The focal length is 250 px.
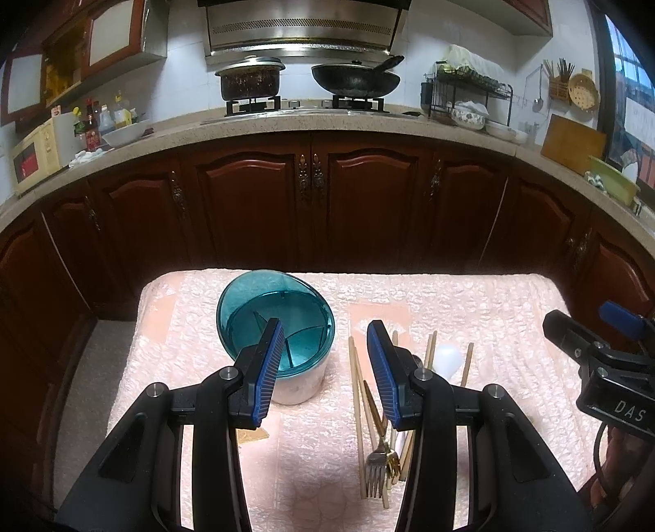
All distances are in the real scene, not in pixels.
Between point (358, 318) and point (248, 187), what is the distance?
526 millimetres

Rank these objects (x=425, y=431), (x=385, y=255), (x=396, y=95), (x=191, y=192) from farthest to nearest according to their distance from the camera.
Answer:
1. (x=396, y=95)
2. (x=385, y=255)
3. (x=191, y=192)
4. (x=425, y=431)

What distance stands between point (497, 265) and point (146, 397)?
121.7 cm

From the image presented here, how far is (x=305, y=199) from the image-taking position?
75.3cm

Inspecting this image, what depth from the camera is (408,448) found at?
23.5 centimetres

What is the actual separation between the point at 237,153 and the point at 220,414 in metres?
0.711

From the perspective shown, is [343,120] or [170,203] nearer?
[343,120]

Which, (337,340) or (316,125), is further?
(316,125)

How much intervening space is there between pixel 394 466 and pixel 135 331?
0.463m

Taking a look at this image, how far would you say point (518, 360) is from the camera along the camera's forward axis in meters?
0.316

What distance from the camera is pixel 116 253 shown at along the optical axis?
28.70 inches

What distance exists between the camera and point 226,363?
325 mm

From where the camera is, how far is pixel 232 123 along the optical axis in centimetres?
55.8

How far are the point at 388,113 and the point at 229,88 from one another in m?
0.563

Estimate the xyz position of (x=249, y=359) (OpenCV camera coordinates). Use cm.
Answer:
(-2.9, 3.5, 8.9)

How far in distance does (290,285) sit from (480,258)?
3.528 ft

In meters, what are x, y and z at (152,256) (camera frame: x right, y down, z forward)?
(-0.633, -0.043, 0.771)

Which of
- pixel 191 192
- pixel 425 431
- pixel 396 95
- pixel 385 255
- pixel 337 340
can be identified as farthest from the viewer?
pixel 396 95

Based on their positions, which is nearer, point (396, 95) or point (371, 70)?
point (371, 70)

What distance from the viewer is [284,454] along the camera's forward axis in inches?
9.21

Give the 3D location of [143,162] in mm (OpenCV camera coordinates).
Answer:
(-548, -321, 570)

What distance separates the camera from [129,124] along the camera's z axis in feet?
2.334

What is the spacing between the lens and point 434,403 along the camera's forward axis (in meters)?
0.063
